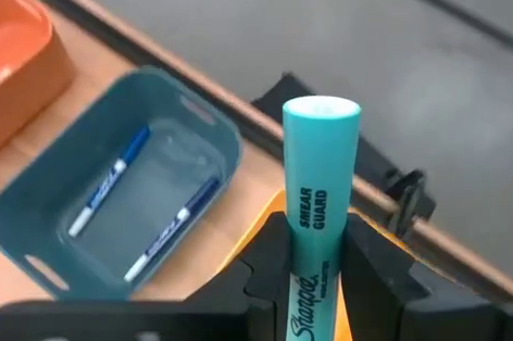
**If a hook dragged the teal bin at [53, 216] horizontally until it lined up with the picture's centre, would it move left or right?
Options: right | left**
right

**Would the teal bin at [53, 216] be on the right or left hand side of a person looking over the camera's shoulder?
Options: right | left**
left

